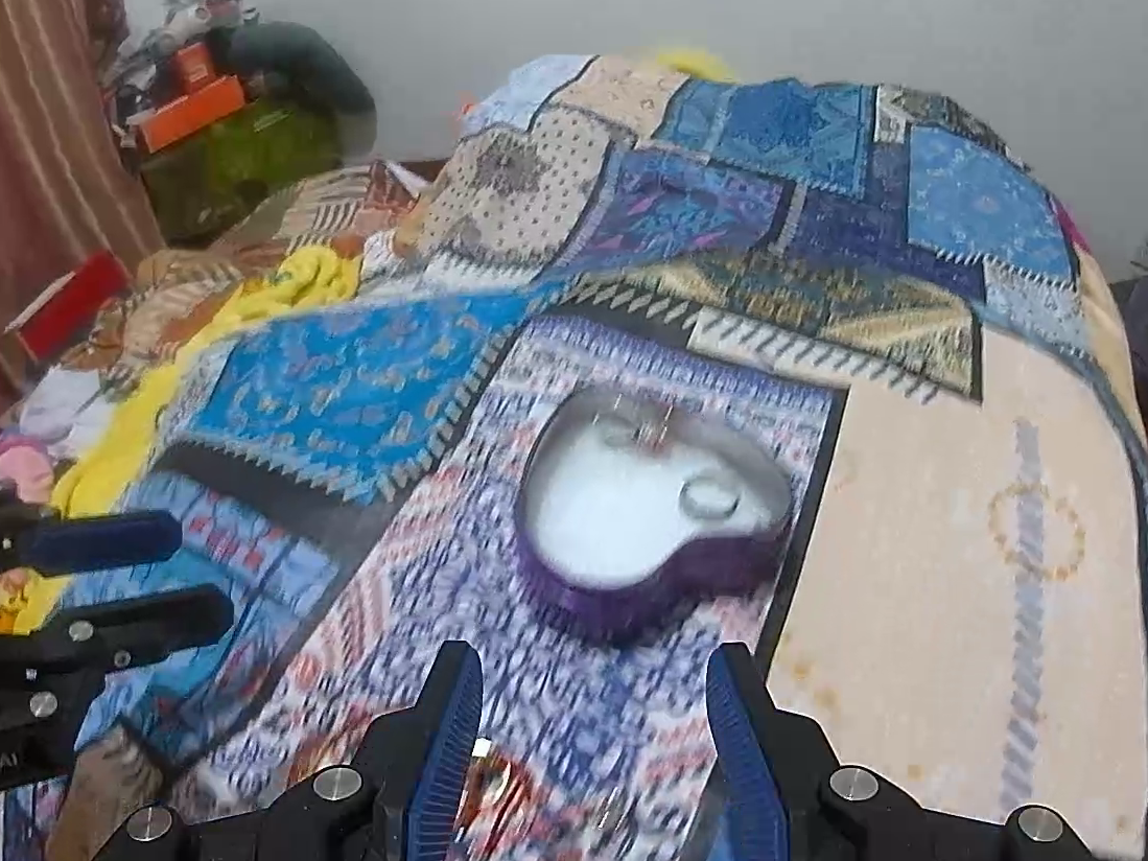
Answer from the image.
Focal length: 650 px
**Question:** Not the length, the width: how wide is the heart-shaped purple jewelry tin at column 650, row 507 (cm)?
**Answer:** 9.7 centimeters

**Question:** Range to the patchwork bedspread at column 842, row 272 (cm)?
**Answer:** 36.8 centimeters

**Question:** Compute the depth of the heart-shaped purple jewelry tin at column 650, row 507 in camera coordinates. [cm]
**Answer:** 23.3 centimeters

